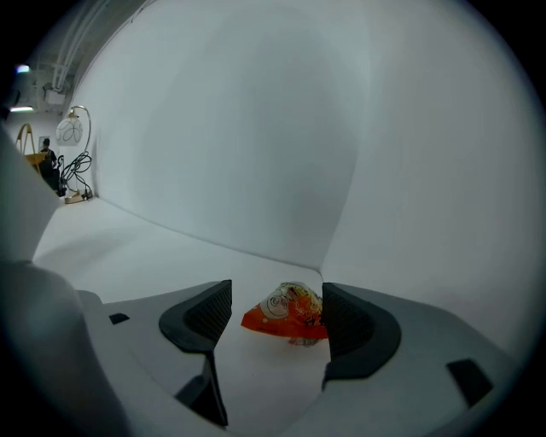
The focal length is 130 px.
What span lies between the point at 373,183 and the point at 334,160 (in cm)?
6.3

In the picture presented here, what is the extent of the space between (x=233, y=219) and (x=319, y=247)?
165 millimetres

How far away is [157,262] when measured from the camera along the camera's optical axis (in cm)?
19.0

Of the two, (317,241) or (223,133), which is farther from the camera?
(317,241)

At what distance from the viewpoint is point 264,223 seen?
0.221 m

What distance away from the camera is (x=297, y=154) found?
0.568 feet

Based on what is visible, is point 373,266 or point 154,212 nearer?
point 373,266

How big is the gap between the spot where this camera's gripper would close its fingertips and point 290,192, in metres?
0.135

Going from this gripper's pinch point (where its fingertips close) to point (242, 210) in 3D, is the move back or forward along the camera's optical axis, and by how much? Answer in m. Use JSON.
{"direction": "forward", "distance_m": 0.111}

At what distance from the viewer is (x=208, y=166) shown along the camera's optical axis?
0.639 feet

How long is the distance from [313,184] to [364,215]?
85 millimetres

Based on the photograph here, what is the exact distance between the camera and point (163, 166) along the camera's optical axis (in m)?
0.203

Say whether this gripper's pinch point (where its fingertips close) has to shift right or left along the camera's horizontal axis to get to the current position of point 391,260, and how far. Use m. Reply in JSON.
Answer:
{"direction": "right", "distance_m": 0.138}

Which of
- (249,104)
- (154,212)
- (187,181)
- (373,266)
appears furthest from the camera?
(154,212)

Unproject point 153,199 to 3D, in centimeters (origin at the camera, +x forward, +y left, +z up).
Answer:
(23.2, 27.5, 5.0)

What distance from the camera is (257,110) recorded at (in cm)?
15.8

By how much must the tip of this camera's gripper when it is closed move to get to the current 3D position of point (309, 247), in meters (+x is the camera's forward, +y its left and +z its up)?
(0.123, -0.072, 0.003)

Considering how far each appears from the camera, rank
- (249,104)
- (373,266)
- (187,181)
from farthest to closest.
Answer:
1. (187,181)
2. (249,104)
3. (373,266)

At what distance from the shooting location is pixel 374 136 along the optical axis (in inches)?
5.37

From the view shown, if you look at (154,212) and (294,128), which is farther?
(154,212)

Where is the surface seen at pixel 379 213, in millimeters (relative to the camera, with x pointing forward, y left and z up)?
(132, -129, 9)

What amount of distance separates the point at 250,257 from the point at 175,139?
270mm

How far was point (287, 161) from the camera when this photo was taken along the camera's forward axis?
0.179 metres

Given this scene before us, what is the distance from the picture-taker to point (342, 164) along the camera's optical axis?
0.556 feet

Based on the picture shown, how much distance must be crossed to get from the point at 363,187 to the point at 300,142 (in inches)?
4.32

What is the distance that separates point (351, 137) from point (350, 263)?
0.612 ft

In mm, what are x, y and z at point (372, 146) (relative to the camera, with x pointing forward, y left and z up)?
(141, -139, 105)
